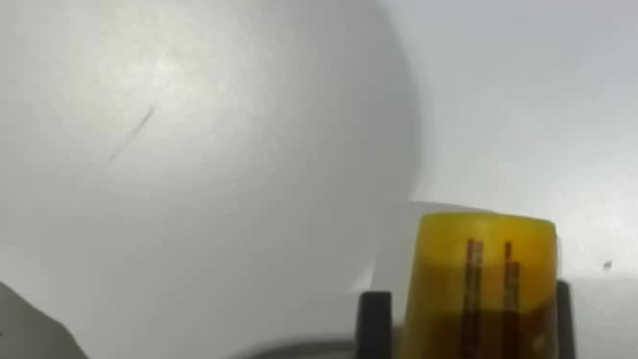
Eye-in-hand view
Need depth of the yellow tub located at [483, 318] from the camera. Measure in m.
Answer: 0.162m.
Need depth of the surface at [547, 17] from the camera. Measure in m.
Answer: 0.208m.
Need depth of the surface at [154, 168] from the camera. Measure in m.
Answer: 0.216m.
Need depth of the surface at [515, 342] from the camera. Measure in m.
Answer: 0.159m.
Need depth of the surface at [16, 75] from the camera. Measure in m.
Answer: 0.220m.
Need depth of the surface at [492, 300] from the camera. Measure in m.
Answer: 0.164m.
